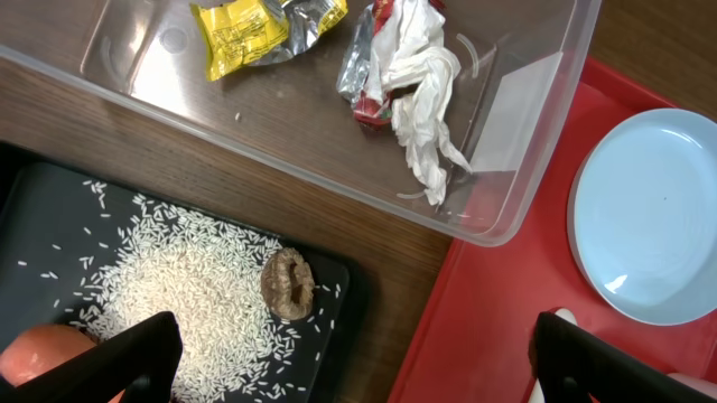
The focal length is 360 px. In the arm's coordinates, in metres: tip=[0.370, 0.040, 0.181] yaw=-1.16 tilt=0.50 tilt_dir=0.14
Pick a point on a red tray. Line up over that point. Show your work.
Red tray: pixel (504, 283)
Going straight down, the gripper lands at: (322, 251)
Error right in the picture ≈ 0.154 m
Error up in the picture ≈ -0.029 m
Picture right, in the arm's axes = (cos(yaw), sin(yaw)) = (cos(-1.16), sin(-1.16)) = (0.399, -0.917)
Picture up, in the arm's axes = (-sin(yaw), cos(yaw)) = (0.917, 0.399)
Move = error right · picture right + error up · picture up = 0.154 · (0.399, -0.917) + (-0.029) · (0.917, 0.399) = (0.035, -0.153) m
Goal = tip + move = (0.370, 0.040) + (0.035, -0.153) = (0.405, -0.113) m
Length of the move = √(0.035² + (-0.153)²) = 0.157 m
Lined up before the move (within 0.02 m)? 0.157 ≥ 0.02, so no
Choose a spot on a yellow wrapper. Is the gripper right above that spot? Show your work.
Yellow wrapper: pixel (242, 26)
Going straight down, the gripper lands at: (322, 251)
Error right in the picture ≈ -0.058 m
Error up in the picture ≈ 0.159 m
Picture right, in the arm's axes = (cos(yaw), sin(yaw)) = (cos(-1.16), sin(-1.16)) = (0.399, -0.917)
Picture up, in the arm's axes = (-sin(yaw), cos(yaw)) = (0.917, 0.399)
Move = error right · picture right + error up · picture up = -0.058 · (0.399, -0.917) + 0.159 · (0.917, 0.399) = (0.123, 0.117) m
Goal = tip + move = (0.370, 0.040) + (0.123, 0.117) = (0.493, 0.157) m
Length of the move = √(0.123² + 0.117²) = 0.170 m
Lined up (within 0.02 m)? 0.170 ≥ 0.02, so no
